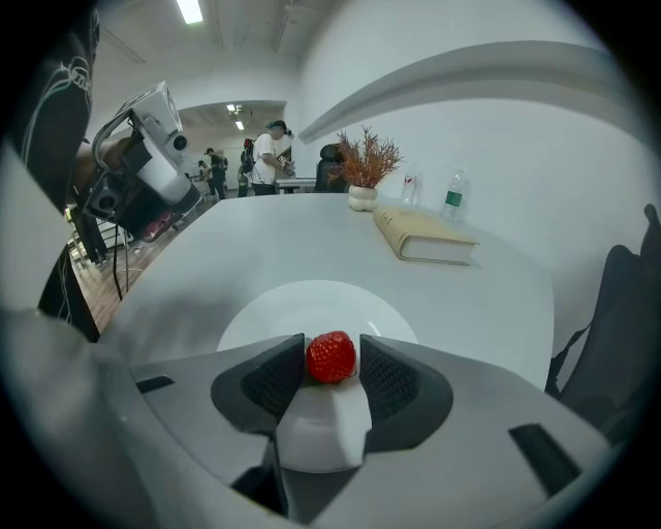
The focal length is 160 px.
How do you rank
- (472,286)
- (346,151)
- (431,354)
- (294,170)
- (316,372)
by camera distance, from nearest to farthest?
(431,354) < (316,372) < (472,286) < (346,151) < (294,170)

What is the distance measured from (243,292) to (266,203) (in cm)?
54.2

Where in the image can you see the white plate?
(301, 310)

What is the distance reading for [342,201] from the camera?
660 mm

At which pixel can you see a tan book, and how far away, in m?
(425, 240), 0.225 m

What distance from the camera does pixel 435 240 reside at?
0.736 feet

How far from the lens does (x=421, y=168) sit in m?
0.69

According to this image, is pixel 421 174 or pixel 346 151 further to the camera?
pixel 421 174

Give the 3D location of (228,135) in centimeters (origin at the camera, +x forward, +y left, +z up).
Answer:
(327.0, 294.2, 361.5)

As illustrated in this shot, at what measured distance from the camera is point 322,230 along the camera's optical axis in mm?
334

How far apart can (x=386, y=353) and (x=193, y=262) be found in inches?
11.30

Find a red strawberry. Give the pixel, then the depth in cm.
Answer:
[332, 356], 9.7 cm

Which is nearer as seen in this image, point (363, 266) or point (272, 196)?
point (363, 266)

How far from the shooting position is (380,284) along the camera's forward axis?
0.19m

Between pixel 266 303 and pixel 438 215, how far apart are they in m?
0.74

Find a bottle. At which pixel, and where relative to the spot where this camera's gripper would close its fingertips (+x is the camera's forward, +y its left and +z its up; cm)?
[453, 195], offset (42.6, -52.8, 33.2)

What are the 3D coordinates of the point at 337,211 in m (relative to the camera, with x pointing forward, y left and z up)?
(0.496, -0.020, 0.164)

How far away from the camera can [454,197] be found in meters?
0.53

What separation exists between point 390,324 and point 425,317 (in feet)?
0.15

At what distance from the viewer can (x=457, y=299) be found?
163 millimetres

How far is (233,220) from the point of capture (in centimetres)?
39.0
